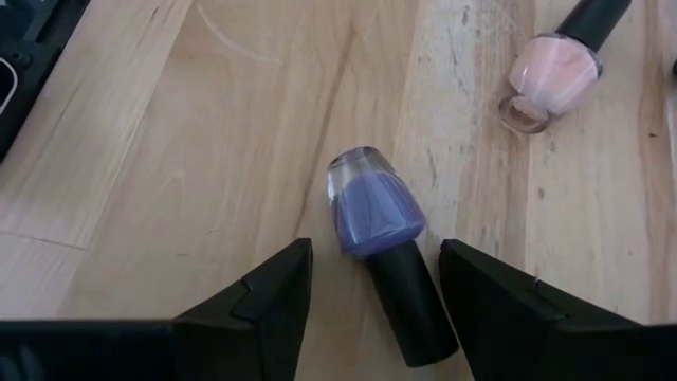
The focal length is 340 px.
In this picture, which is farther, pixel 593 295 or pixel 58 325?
pixel 593 295

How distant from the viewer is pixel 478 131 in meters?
0.13

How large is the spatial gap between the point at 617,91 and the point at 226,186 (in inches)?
6.07

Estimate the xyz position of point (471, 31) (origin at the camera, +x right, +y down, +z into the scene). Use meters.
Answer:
(0.054, -0.066, 0.140)

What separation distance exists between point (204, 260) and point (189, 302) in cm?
1.3

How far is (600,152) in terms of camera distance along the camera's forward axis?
0.13 meters

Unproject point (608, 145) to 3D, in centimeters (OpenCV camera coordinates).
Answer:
(10.1, -1.8, 12.7)

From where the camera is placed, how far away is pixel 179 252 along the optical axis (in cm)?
11.0

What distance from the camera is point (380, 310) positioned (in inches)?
4.31

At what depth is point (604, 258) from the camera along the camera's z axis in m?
0.12

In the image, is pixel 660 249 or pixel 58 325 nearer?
pixel 58 325

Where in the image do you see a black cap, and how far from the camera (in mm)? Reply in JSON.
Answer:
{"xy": [412, 308], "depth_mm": 92}

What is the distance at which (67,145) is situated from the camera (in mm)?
117

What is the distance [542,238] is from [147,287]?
0.13 metres

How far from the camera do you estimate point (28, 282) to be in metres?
0.10

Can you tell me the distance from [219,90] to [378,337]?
10.3 cm

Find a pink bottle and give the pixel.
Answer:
[555, 74]

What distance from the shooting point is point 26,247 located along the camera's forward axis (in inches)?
4.23

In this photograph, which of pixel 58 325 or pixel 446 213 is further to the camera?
pixel 446 213

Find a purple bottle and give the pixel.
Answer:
[372,213]
